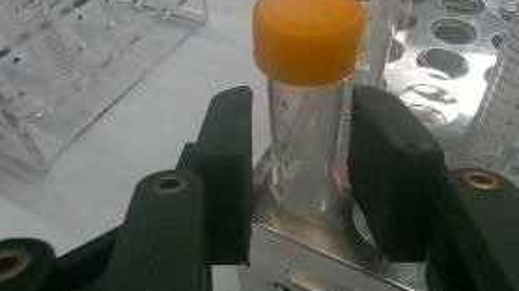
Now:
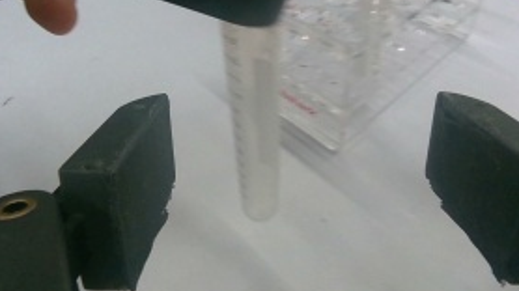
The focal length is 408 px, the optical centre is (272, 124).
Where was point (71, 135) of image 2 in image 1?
out of view
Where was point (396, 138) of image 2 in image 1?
[117, 141]
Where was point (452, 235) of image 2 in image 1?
hidden
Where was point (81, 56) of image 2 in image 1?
out of view
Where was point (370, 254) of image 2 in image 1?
hidden
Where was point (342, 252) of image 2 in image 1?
out of view
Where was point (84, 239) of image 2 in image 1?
on the gripper
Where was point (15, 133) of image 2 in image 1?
out of view
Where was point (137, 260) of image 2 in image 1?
on the gripper
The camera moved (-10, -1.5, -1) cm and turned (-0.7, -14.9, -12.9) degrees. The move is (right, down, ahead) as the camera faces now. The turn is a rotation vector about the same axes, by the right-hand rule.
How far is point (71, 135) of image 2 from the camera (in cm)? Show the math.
In image 1: out of view, so can't triangulate
Estimated depth ~ 26.0 cm
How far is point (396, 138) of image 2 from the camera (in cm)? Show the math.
In image 1: (117, 141)
Lens distortion: small
Without the rotation = (117, 141) rotated by (0.7, 14.9, 12.9) degrees = (230, 114)
Parallax in x = 230 - 396 = -166 px
Pixels from centre = 230 - 272 = -42 px
Depth = (focal length * move right - pixels from centre * move ahead) / parallax = (408 * (-10) - (-42) * (-1)) / (-166) = (-4080 - 42) / (-166) = -4122 / (-166) = 24.8 cm
